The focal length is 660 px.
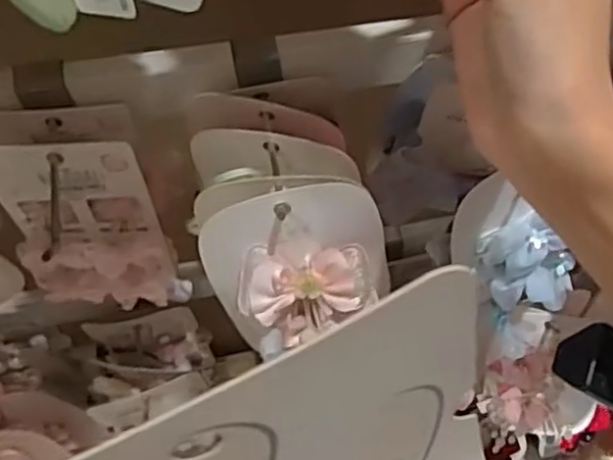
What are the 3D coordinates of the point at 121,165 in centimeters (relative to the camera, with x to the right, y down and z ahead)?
(-8.5, -2.9, 33.3)

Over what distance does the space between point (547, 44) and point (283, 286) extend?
0.529 ft

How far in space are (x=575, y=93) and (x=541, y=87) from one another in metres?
0.01

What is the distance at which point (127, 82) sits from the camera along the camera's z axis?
0.34 meters

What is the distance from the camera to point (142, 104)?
0.35 metres

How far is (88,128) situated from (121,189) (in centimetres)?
3.2

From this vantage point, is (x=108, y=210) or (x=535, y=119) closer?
(x=535, y=119)

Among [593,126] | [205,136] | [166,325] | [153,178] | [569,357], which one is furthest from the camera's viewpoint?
[166,325]

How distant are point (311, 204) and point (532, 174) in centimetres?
10.7

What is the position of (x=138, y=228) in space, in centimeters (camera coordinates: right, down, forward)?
(-8.4, 0.1, 35.8)

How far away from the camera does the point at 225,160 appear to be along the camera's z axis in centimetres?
34.1

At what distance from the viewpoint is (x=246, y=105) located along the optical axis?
0.34m

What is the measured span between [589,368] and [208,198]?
0.626ft

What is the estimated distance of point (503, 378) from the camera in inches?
19.16

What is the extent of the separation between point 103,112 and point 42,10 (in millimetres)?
191

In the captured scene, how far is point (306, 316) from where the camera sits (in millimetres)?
334

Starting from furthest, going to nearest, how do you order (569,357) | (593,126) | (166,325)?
(166,325)
(569,357)
(593,126)

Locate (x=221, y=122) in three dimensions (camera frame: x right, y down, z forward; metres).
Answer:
(-0.041, -0.053, 0.353)

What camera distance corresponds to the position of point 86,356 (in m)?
0.51

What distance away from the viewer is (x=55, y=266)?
371mm

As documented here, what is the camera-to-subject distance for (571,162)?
21.6 cm

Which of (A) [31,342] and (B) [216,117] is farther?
(A) [31,342]

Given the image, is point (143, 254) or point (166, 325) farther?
point (166, 325)
